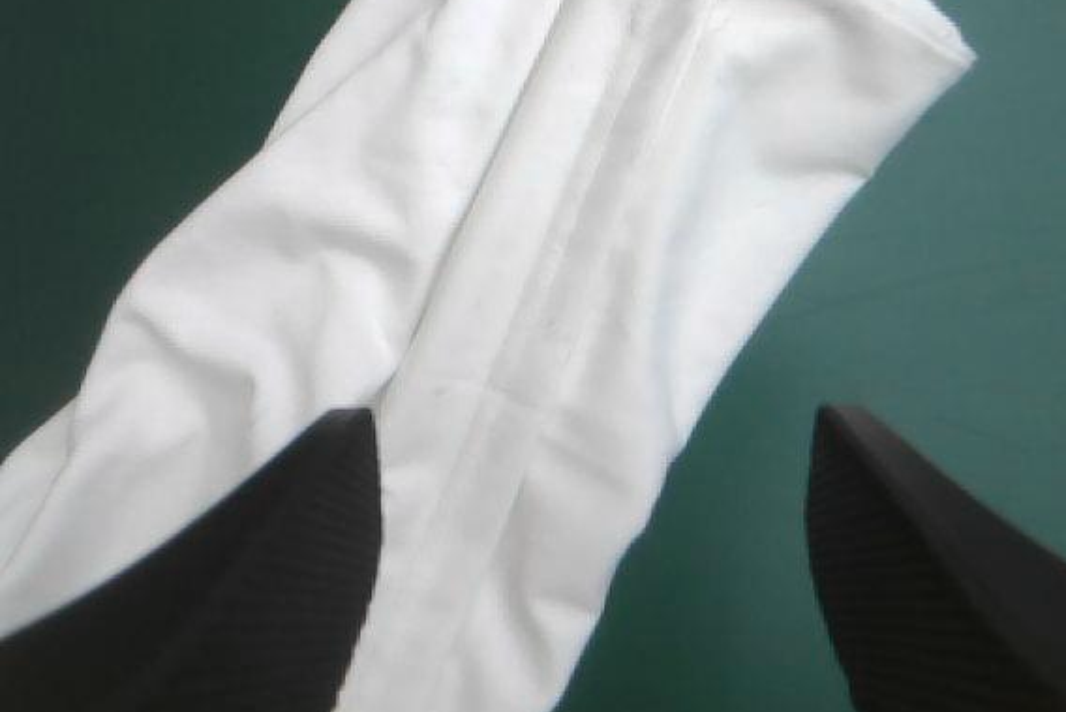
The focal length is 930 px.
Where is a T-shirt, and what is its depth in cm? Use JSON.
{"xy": [545, 200], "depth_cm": 29.3}
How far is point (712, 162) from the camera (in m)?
0.288
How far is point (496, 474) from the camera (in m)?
0.280
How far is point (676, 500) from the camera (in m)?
0.288
